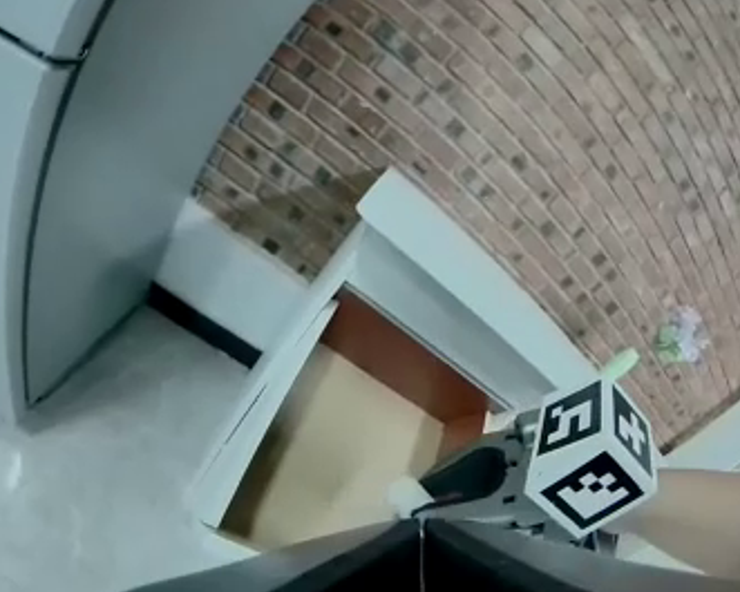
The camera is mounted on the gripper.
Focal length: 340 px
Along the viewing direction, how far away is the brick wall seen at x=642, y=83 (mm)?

713 mm

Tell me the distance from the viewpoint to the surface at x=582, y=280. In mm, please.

976 mm

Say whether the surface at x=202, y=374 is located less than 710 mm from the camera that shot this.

no

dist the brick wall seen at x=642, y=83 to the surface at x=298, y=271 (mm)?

1145 mm

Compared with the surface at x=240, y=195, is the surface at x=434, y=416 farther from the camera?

no

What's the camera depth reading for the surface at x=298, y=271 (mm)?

1037 mm

